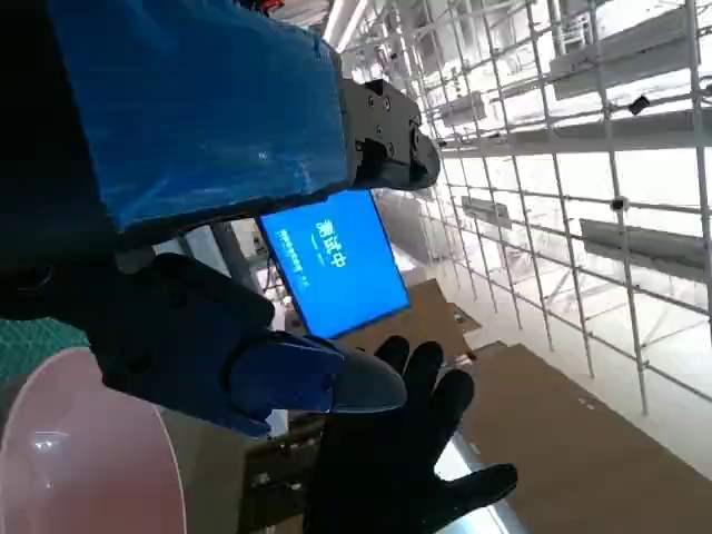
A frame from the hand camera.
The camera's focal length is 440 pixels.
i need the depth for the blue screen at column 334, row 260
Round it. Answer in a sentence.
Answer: I'd say 5 ft.
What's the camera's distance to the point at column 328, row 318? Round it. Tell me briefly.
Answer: 5 ft.
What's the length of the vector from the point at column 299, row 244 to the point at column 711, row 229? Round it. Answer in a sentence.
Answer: I'd say 8 ft.
